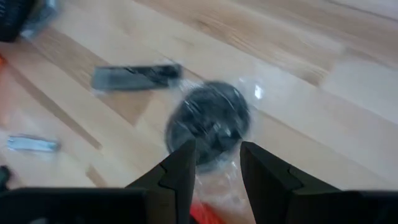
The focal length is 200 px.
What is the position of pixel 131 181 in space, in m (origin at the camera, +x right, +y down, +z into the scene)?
(-0.078, 0.078, 0.229)

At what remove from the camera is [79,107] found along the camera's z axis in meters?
0.27

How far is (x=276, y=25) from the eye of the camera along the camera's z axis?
20.1 cm

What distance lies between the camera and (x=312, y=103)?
0.596 ft

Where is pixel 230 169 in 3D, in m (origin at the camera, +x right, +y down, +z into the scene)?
(0.031, 0.056, 0.196)

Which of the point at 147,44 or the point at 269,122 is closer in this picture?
the point at 269,122

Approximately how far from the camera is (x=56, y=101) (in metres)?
0.28

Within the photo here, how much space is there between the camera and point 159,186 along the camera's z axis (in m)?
0.06

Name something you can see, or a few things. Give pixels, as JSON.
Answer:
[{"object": "clear packet", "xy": [208, 121]}]

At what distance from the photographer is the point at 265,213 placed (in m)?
0.07

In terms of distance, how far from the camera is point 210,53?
0.721 feet

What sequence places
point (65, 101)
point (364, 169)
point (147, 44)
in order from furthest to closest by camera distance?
point (65, 101) → point (147, 44) → point (364, 169)

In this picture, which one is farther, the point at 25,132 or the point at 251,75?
the point at 25,132

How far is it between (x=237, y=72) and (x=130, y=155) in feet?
0.50

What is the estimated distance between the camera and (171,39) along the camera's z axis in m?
0.24

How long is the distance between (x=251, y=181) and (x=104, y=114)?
22.2cm

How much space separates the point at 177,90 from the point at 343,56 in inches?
6.43

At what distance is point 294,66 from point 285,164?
0.478 ft
